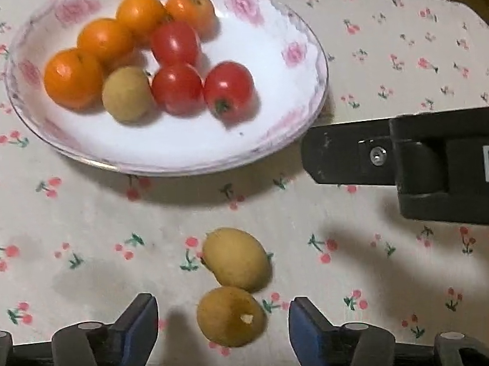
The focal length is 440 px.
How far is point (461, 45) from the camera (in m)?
0.34
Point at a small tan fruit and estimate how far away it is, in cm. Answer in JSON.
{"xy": [229, 316], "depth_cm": 18.0}
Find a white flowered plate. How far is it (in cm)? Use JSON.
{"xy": [262, 35], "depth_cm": 28.4}
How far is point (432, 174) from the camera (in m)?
0.08
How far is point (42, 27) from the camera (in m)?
0.24
